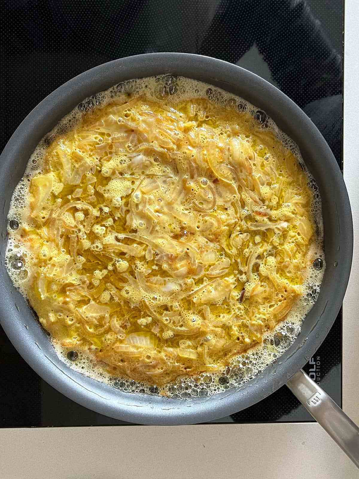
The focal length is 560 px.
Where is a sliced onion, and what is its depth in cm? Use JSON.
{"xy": [141, 339], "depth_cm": 42.5}
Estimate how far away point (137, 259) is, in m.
0.422
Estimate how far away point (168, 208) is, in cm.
42.3
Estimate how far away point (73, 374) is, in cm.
42.7
